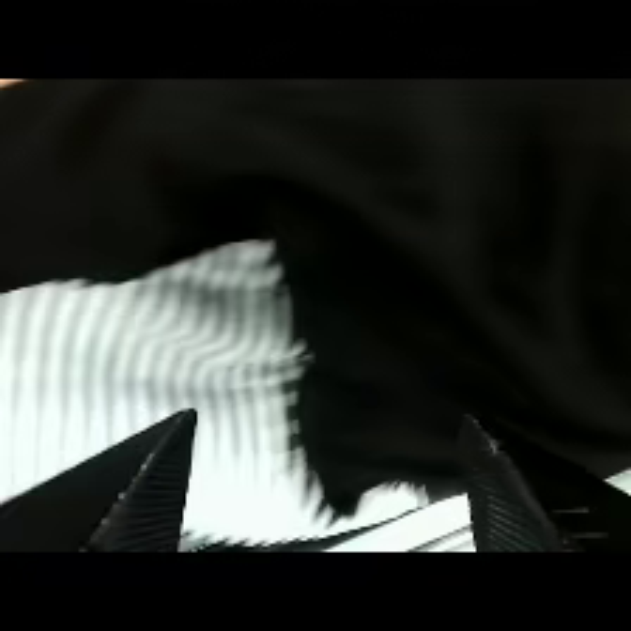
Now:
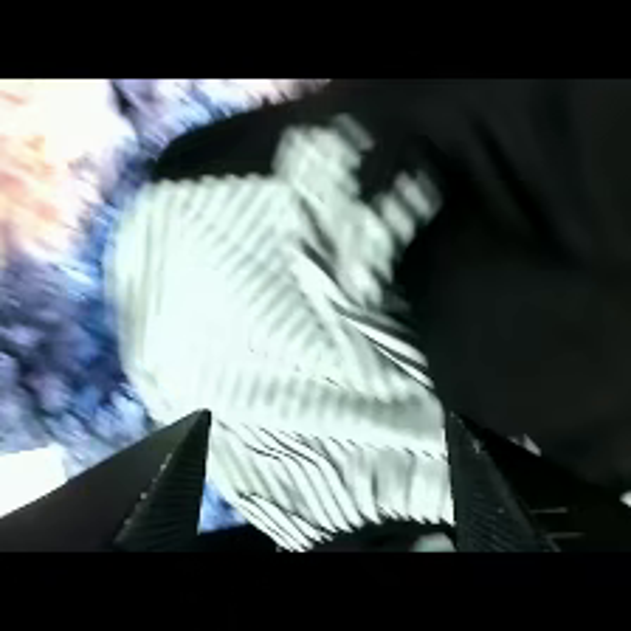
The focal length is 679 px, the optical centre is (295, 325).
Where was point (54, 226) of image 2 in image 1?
out of view
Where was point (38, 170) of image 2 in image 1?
out of view
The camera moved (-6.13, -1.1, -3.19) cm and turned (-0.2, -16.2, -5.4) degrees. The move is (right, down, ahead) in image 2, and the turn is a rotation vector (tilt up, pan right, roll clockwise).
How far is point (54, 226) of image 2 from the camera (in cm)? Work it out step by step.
In image 1: out of view, so can't triangulate
Estimated depth ≈ 36.5 cm
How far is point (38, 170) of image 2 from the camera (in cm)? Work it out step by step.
In image 1: out of view, so can't triangulate
Estimated depth ≈ 35.9 cm
